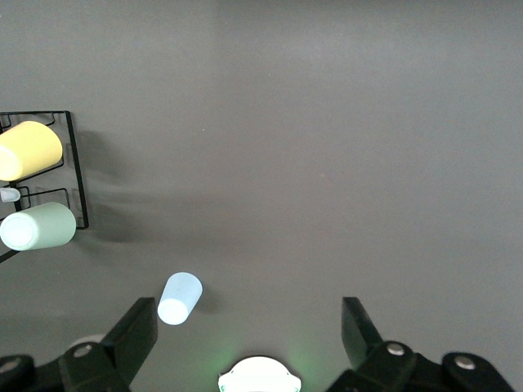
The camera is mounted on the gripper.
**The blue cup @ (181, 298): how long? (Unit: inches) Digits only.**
4.2

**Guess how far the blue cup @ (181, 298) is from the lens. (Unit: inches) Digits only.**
23.1

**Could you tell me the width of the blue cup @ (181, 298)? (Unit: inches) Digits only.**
2.7

